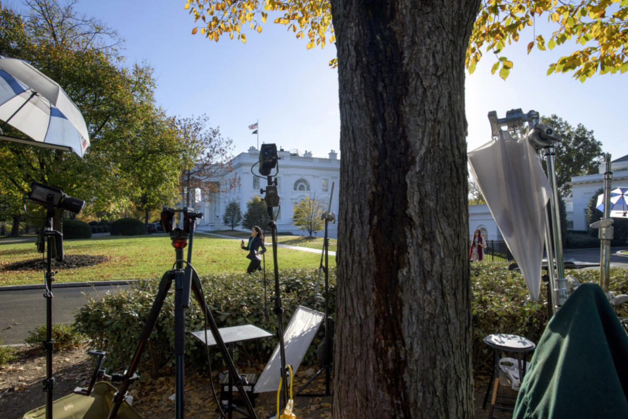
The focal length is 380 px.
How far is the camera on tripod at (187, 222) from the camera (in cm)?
245.1
